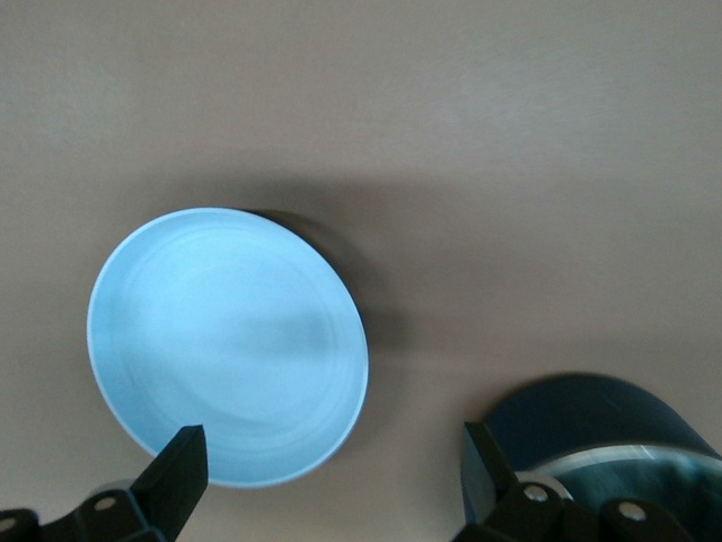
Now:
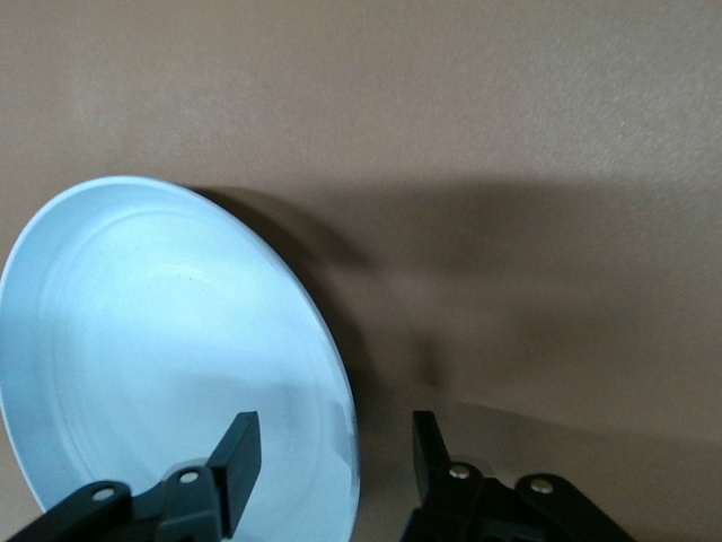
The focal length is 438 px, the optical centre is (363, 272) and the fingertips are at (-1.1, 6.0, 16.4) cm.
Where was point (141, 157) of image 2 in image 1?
[200, 186]
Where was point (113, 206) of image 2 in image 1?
[181, 226]
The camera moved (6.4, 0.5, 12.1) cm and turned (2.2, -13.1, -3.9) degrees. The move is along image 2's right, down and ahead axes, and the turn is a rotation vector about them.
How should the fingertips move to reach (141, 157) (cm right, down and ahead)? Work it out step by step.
In image 1: (200, 186)
Lens distortion: small
With the camera's turn undone = (200, 186) rotated by (-2.2, 13.1, 3.9) degrees = (313, 201)
Parallax in x = 313 − 141 = 172 px
Pixels from centre = 313 − 363 = -50 px
Depth = (focal length × move right − pixels from centre × move ahead) ÷ parallax = (438 × 6.4 − (-50) × 12.1) ÷ 172 = (2803.2 − (-605)) ÷ 172 = 3408.2 ÷ 172 = 19.8 cm
Right of the camera ≈ -10.2 cm
Down from the camera ≈ -5.3 cm
From the fingertips = (right, down, depth) − fingertips = (-10.2, -5.3, 19.8) − (-1.1, 6.0, 16.4) = (-9.1, -11.3, 3.4) cm
Would the fingertips close on that exact spot? no
